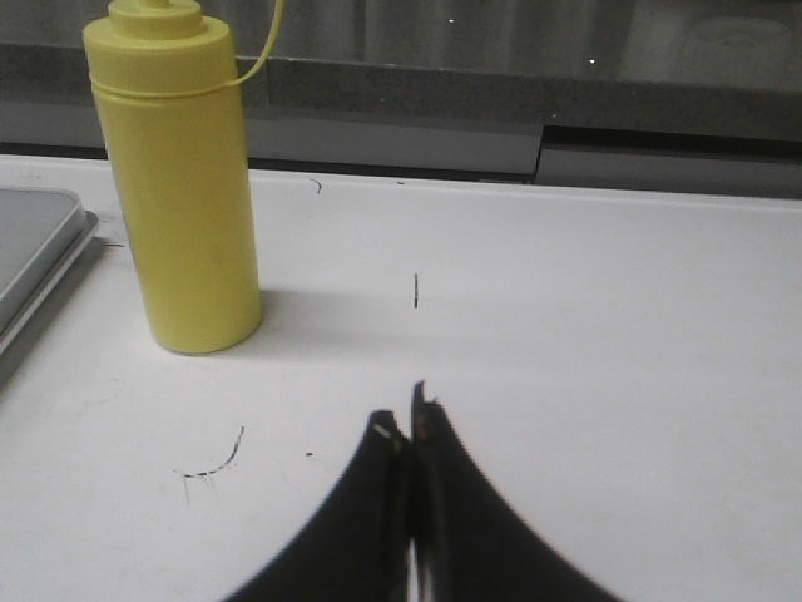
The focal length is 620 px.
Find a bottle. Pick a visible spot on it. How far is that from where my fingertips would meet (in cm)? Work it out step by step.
Where the fingertips would meet: at (412, 456), depth ≈ 11.7 cm
Bottle: at (163, 65), depth ≈ 24.9 cm
Forward = object depth - fingertip depth = 24.9 - 11.7 = 13.2 cm
Right of the fingertips ≈ -9.6 cm
Down from the fingertips ≈ -12.0 cm
Straight-line distance = √(forward² + right² + down²) = √(13.2² + (-9.6)² + (-12.0)²) = 20.3 cm
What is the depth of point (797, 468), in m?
0.294
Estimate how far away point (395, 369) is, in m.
0.337
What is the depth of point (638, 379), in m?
0.339
